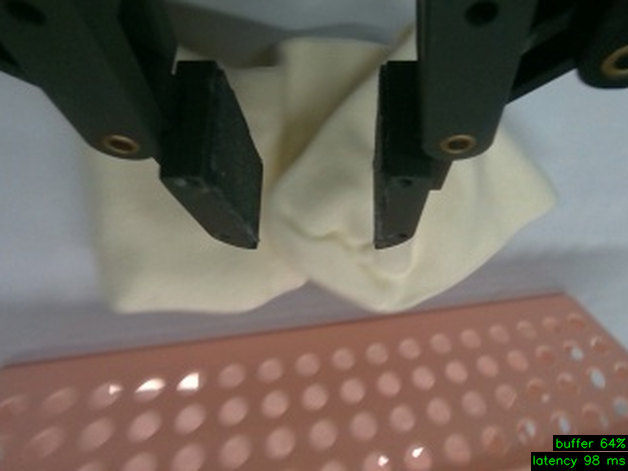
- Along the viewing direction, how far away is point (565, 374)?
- 17.2 centimeters
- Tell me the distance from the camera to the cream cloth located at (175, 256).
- 11.1 centimeters
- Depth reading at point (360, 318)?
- 19.7 centimeters
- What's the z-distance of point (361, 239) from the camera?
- 11.7 centimeters
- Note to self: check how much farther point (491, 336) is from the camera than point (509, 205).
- 4.3 centimeters
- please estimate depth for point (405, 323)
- 19.4 centimeters
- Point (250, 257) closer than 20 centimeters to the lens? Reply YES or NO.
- YES
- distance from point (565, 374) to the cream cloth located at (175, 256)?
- 16.3 centimeters
